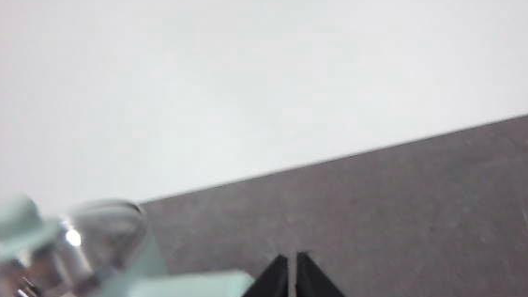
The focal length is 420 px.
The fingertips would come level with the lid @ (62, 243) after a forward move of 16.5 centimetres.
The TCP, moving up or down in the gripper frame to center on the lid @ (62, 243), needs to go 9.2 centimetres down.
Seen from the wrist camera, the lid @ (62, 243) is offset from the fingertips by 16.6 centimetres to the left.
